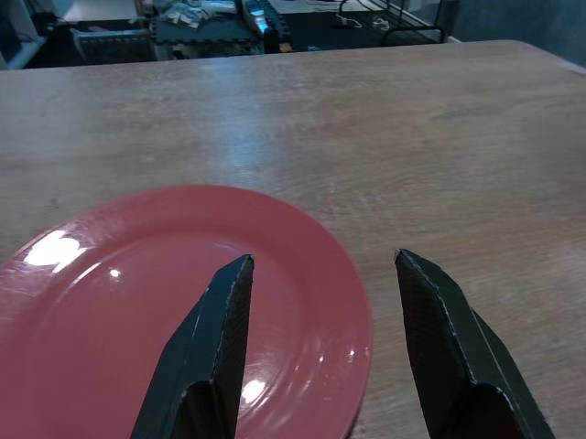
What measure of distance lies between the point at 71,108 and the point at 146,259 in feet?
0.84

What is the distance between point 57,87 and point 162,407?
471 millimetres

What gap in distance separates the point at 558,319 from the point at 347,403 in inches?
5.14

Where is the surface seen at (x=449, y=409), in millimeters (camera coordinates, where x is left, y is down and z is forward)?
(-28, 35, 71)

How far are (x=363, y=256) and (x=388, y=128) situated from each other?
0.587 feet

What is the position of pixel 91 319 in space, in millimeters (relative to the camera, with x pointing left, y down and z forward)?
(109, 53, 198)

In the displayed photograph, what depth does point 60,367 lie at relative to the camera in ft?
0.59

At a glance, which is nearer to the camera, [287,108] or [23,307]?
[23,307]

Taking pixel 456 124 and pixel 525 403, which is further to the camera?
pixel 456 124

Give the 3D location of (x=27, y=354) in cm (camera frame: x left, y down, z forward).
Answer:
(13.1, 6.5, 18.3)

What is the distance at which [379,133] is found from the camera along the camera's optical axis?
363mm

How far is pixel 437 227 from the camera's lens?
26.2cm

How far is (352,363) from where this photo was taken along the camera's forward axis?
17.0 cm

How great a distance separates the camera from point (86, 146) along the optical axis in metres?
0.33

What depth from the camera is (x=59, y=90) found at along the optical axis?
419 millimetres

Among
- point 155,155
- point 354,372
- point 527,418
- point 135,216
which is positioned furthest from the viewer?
point 155,155

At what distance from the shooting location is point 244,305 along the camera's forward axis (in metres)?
0.09

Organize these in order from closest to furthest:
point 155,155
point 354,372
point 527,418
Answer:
point 527,418 → point 354,372 → point 155,155

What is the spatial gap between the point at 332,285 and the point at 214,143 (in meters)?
0.20

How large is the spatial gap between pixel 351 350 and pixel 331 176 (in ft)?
0.54

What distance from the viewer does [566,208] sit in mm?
280

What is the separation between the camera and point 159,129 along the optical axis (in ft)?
1.18

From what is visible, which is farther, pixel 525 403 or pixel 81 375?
pixel 81 375
